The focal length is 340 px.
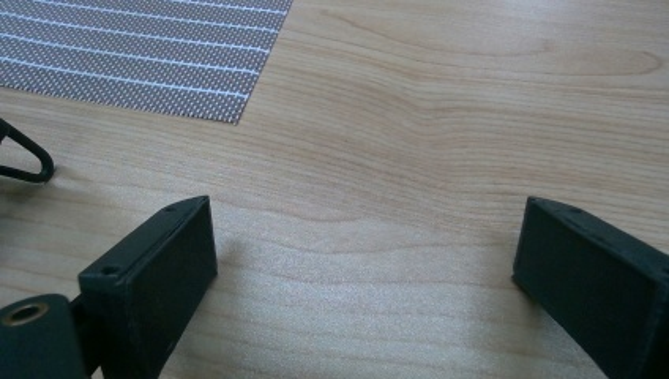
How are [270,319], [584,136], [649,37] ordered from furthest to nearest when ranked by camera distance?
1. [649,37]
2. [584,136]
3. [270,319]

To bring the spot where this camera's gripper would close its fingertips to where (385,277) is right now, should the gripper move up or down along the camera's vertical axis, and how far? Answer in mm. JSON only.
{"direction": "down", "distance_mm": 19}

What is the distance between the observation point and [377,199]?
0.111 metres

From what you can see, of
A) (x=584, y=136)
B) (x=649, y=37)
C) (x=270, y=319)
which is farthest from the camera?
(x=649, y=37)

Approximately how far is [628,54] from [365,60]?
0.109m

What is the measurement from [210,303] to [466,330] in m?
0.071

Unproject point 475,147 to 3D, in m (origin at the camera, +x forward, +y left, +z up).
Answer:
(0.120, -0.050, 0.015)

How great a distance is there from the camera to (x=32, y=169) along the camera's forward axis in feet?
0.384

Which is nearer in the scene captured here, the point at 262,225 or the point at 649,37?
the point at 262,225

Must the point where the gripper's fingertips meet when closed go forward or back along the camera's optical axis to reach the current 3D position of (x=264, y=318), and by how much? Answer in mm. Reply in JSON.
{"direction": "back", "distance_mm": 17}

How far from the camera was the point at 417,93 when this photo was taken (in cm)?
13.1

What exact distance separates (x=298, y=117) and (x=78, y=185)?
7.8cm

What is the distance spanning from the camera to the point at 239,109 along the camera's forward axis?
0.419 feet

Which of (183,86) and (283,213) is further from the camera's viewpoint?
(183,86)

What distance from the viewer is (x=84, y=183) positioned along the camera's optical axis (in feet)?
0.376

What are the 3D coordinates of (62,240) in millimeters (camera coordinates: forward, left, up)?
(106, 84, -16)

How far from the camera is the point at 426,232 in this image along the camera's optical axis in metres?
0.106

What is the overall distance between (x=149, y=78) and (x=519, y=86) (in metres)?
0.146

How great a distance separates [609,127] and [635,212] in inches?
1.33

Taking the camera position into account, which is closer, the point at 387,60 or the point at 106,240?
the point at 106,240

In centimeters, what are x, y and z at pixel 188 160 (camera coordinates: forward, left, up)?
(11.8, 5.0, 1.0)

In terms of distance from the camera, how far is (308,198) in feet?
0.366

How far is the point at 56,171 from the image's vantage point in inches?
4.60

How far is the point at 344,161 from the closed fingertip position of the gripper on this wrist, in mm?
17

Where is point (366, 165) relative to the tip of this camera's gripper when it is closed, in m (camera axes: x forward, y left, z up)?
(0.005, -0.002, 0.015)

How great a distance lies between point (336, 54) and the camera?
0.141 meters

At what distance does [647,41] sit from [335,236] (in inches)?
6.17
